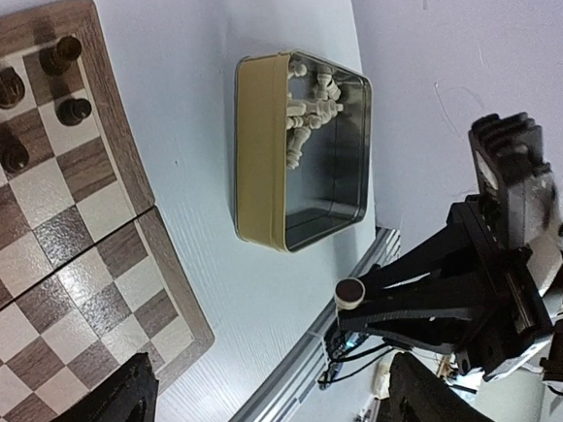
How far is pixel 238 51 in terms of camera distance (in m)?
0.278

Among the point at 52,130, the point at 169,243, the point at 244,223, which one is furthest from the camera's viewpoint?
the point at 244,223

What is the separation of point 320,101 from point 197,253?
0.648 ft

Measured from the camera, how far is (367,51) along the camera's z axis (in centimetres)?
49.7

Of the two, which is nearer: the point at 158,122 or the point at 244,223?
the point at 158,122

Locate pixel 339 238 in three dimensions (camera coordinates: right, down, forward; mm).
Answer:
(88, 41, 497)

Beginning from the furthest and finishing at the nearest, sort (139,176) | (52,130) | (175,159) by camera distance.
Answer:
(175,159) > (139,176) > (52,130)

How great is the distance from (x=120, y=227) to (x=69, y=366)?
101 mm

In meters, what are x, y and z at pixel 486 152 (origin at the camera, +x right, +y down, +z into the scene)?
(0.075, -0.021, 0.103)

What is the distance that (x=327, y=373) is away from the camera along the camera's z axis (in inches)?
20.79

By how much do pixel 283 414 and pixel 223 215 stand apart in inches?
13.07

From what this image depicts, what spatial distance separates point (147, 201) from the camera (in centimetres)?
20.6

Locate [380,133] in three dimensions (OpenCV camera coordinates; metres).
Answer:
(0.178, -0.140, 0.569)

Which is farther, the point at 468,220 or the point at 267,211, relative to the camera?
the point at 267,211

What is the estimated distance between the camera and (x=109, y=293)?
0.191 meters

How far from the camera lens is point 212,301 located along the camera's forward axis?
0.304 meters

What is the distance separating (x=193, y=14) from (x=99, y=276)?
21.2 cm

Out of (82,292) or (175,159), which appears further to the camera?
(175,159)

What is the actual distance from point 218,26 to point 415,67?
1.149ft

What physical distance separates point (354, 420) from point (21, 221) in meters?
0.923

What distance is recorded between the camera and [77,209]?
16.7 cm

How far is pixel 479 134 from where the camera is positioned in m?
0.107

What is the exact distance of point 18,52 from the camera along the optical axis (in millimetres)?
121
